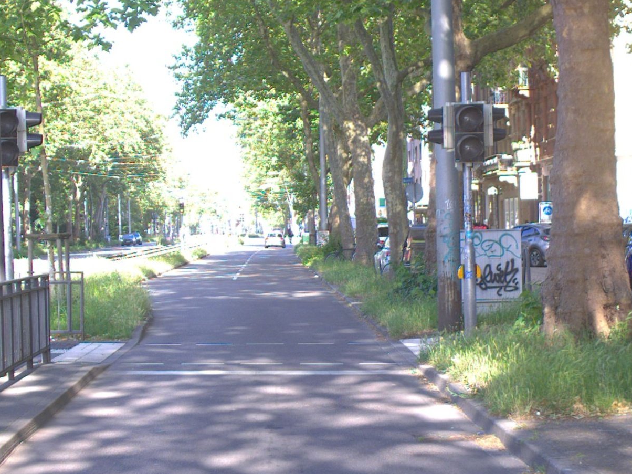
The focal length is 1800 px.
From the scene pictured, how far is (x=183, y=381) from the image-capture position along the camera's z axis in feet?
63.3

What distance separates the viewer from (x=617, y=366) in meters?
15.1

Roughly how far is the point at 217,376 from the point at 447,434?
19.5ft

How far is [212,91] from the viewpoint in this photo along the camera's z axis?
2982 inches

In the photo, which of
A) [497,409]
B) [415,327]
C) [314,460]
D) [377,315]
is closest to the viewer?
[314,460]

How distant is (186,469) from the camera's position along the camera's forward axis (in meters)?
12.1

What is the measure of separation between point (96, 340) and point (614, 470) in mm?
15093

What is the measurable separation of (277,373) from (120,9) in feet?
37.6

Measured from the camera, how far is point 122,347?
80.5ft

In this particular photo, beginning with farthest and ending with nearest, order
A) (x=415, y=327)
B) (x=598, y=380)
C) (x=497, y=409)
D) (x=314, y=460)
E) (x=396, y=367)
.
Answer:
1. (x=415, y=327)
2. (x=396, y=367)
3. (x=497, y=409)
4. (x=598, y=380)
5. (x=314, y=460)

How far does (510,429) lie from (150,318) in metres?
14.4

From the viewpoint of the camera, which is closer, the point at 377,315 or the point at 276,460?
the point at 276,460

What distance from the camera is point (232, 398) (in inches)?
680

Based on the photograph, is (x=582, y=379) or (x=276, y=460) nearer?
(x=276, y=460)

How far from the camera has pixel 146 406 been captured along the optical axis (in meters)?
16.6

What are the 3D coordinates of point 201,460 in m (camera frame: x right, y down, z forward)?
(-0.80, 1.55, 12.53)

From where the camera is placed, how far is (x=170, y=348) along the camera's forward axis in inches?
988

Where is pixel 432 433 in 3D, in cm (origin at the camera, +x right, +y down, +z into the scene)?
(94, 157, 1447)

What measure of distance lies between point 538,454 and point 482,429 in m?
2.66

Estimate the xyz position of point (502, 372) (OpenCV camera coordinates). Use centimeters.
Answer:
(168, 122, 1624)

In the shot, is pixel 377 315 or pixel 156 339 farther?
pixel 377 315

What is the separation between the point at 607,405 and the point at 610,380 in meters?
0.44

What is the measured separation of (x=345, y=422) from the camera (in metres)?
15.2
